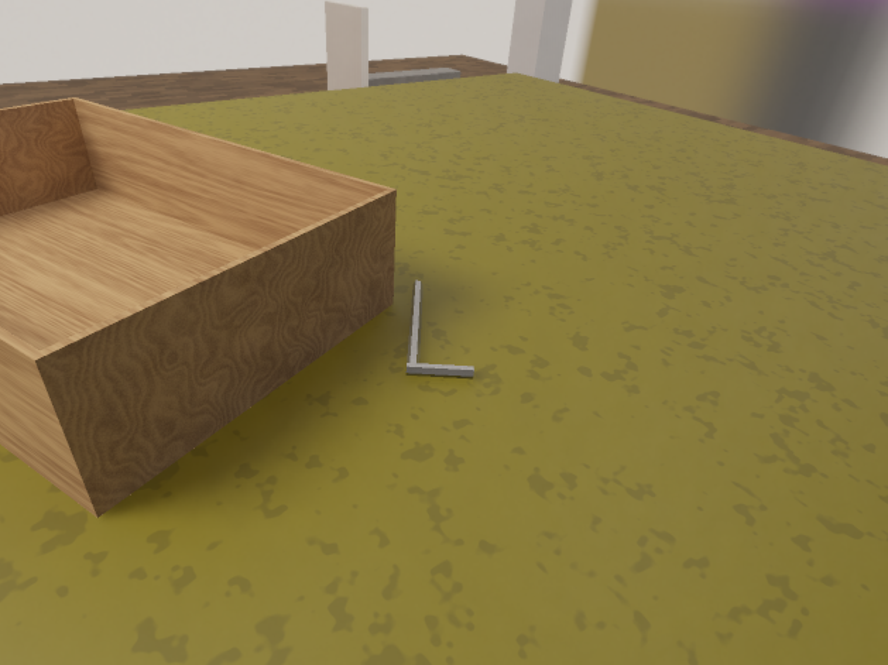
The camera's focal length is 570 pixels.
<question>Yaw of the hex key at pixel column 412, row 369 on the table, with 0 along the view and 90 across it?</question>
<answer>3 deg</answer>
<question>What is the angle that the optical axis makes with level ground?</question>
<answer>34 deg</answer>
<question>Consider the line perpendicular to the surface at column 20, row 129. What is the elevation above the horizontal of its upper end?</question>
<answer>0 deg</answer>
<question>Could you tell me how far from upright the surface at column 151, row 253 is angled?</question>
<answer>90 deg</answer>
